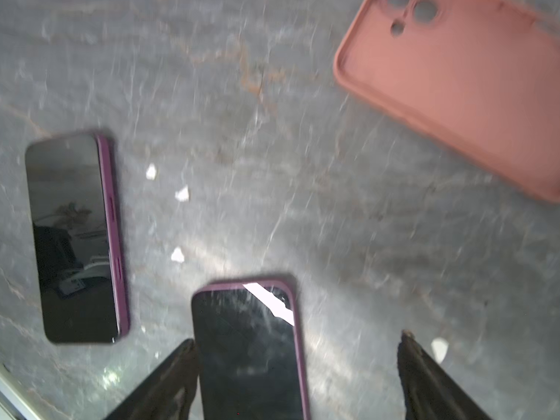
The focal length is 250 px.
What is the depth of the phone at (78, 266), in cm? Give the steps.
Actual span ~ 14.5 cm
Opposite edges: (65, 136), (87, 342)
Span in the image = sqrt((87 - 65)**2 + (342 - 136)**2) = 207 px
Distance = focal length * actual span / span in the image = 250 * 14.5 / 207 = 17.5 cm
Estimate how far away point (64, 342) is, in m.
0.192
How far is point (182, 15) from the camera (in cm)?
17.9
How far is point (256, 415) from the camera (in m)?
0.167
